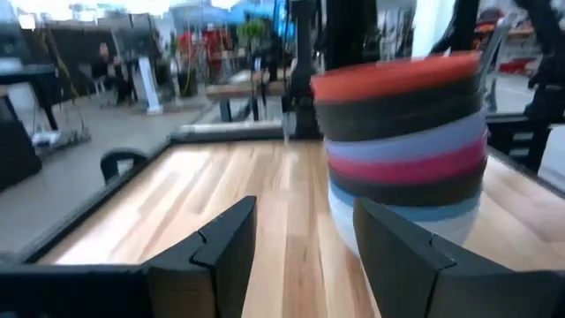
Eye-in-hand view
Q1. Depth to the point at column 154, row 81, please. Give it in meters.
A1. approximately 5.034 m

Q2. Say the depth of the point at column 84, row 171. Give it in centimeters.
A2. approximately 292.2 cm

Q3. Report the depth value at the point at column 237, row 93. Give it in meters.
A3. approximately 1.714 m

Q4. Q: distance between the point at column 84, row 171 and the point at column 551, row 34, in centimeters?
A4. approximately 353.3 cm

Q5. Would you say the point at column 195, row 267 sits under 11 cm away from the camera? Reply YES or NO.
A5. YES

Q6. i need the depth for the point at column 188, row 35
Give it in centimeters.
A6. approximately 506.9 cm

